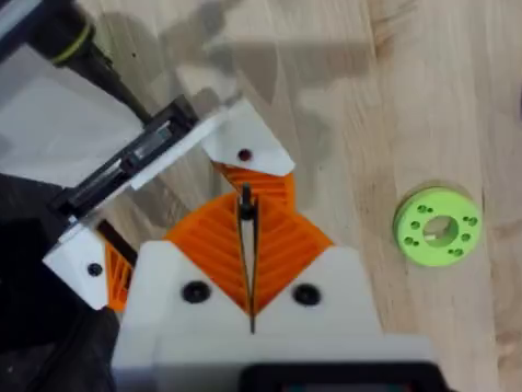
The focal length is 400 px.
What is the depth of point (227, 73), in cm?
40.6
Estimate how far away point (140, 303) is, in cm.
12.1
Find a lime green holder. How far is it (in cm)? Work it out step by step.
Position in the image: (431, 250)
Edges: (404, 253), (469, 201)
Size in pixels = sqrt((469 - 404)^2 + (253 - 201)^2) = 83 px
Real size: about 8.7 cm
Depth = focal length * real size / size in pixels = 400 * 8.7 / 83 = 41.9 cm
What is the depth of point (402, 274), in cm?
47.0
